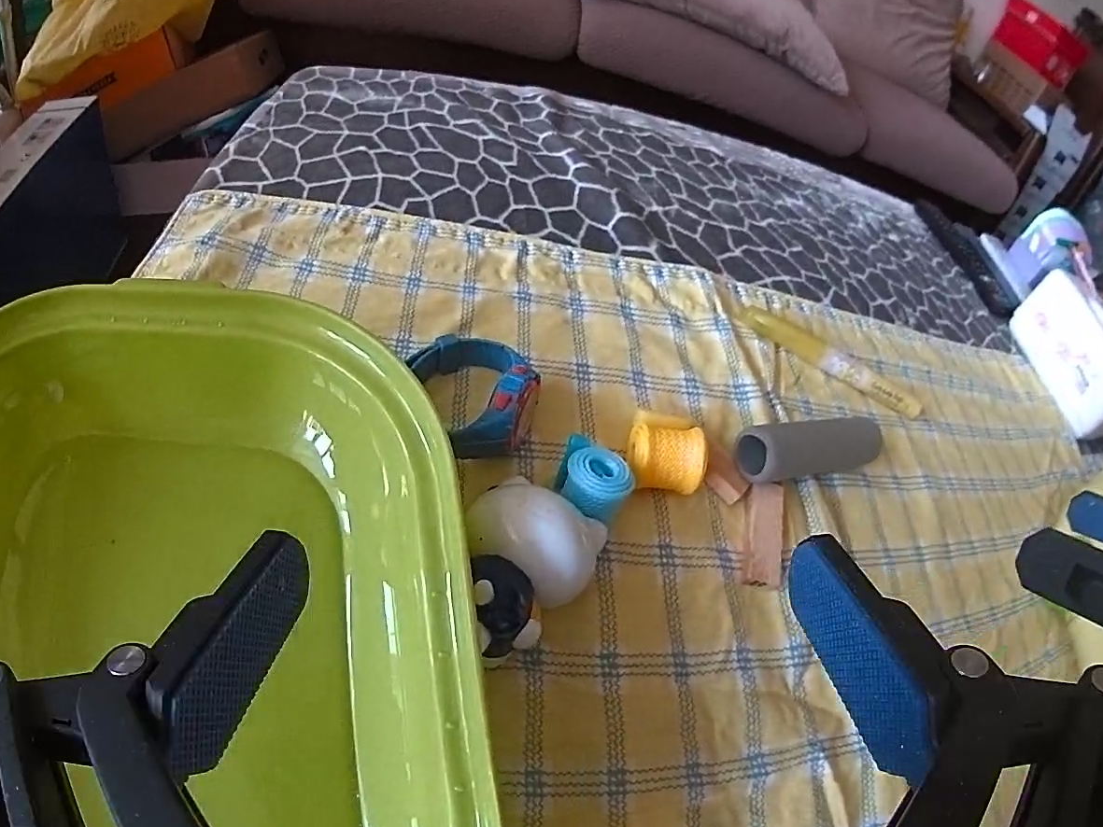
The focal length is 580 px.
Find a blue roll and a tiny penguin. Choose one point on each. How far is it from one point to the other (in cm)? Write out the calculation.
Blue roll: at (595, 476), depth ≈ 21.0 cm
Tiny penguin: at (506, 602), depth ≈ 16.8 cm
Offset in the image plane ≈ 4.4 cm
Depth offset = 21.0 - 16.8 = 4.2 cm
Straight-line distance = sqrt(offset in the image plane^2 + depth offset^2) = sqrt(4.4^2 + 4.2^2) = 6.1 cm
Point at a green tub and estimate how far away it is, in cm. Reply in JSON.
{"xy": [86, 425], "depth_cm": 18.1}
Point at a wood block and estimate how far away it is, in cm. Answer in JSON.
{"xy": [765, 551], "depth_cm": 23.4}
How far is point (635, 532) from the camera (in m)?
0.232
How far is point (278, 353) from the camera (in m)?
0.197
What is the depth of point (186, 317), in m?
0.187
